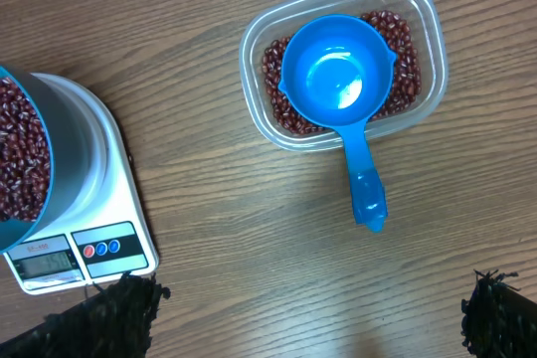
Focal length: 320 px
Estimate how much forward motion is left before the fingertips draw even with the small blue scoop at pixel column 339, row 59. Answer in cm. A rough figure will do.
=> Roughly 24 centimetres.
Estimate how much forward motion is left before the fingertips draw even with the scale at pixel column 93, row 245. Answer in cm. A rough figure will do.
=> Roughly 20 centimetres.
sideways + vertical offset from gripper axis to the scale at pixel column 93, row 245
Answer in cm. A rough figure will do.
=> You'd move 23 centimetres left and 13 centimetres down.
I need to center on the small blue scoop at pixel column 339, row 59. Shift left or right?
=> That's right.
